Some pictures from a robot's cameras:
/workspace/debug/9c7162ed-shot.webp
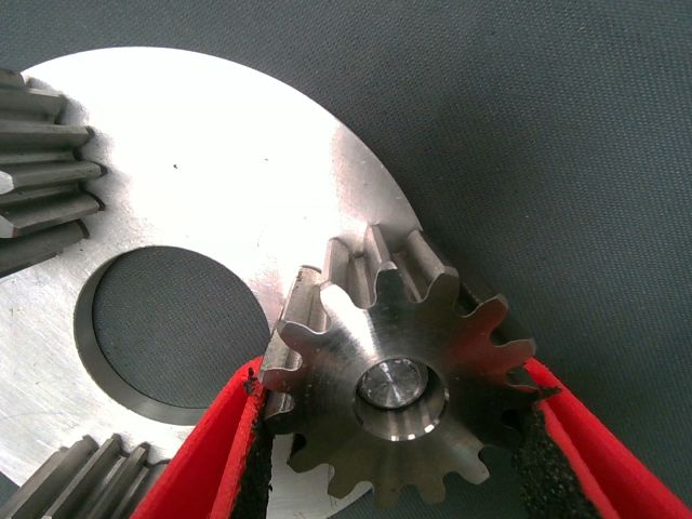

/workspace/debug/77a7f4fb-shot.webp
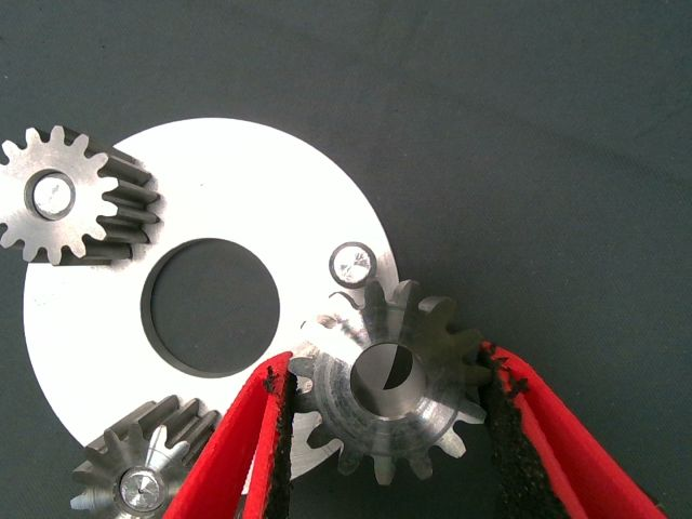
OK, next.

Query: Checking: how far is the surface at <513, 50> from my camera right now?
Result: about 16.4 cm
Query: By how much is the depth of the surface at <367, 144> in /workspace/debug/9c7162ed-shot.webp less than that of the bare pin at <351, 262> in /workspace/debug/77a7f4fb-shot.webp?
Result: 2.7 cm
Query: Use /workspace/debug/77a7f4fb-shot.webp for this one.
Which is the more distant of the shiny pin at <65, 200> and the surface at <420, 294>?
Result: the shiny pin at <65, 200>
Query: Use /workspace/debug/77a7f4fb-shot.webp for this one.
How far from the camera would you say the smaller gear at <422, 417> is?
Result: about 8.2 cm
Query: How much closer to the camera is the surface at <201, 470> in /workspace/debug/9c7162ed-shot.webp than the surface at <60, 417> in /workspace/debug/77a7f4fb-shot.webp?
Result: 8.8 cm
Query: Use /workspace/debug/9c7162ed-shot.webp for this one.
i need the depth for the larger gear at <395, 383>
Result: about 7.7 cm
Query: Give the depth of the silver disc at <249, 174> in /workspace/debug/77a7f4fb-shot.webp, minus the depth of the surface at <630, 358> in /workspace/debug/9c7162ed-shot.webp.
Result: 3.7 cm
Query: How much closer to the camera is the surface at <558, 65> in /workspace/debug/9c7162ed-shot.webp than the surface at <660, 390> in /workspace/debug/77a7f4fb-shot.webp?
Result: 6.5 cm
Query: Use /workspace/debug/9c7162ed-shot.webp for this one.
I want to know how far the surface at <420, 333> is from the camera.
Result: about 6.9 cm
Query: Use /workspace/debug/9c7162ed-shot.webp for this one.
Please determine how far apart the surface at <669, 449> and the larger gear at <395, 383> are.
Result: about 10.5 cm
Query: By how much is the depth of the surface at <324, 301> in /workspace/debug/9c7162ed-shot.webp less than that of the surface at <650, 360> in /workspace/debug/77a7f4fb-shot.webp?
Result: 9.2 cm
